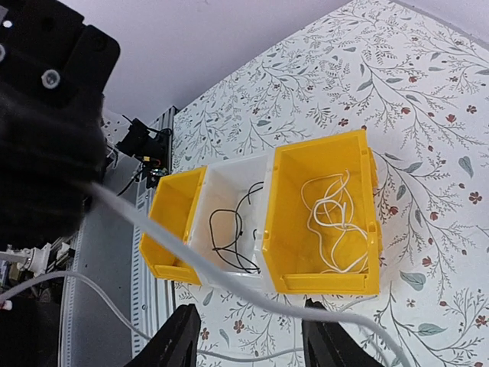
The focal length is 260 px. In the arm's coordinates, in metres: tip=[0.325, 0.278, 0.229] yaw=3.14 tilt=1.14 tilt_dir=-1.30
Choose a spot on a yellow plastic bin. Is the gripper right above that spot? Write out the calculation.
Yellow plastic bin: at (296, 265)
Spot straight below the gripper: (351, 324)
Gap right in the image ~ -0.057 m
Gap up in the image ~ 0.085 m
Image right, in the arm's axes = (cos(yaw), sin(yaw)) = (cos(3.14), sin(3.14)) = (-1.000, 0.002)
Image up, in the arm's axes = (-sin(yaw), cos(yaw)) = (-0.002, -1.000)
Move = gap right * image right + gap up * image up = -0.057 * (-1.000, 0.002) + 0.085 * (-0.002, -1.000) = (0.057, -0.085) m
Goal = tip + move = (0.325, 0.278) + (0.057, -0.085) = (0.382, 0.193) m
Length of the move = sqrt(0.057**2 + (-0.085)**2) = 0.102 m
Lined up (within 0.02 m)? 0.102 >= 0.02, so no
